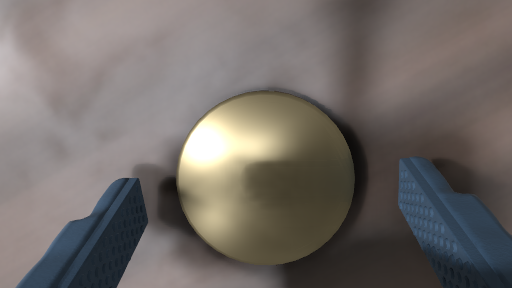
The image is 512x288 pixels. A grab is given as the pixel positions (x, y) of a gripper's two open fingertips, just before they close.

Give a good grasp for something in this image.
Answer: [[155, 162], [378, 190]]

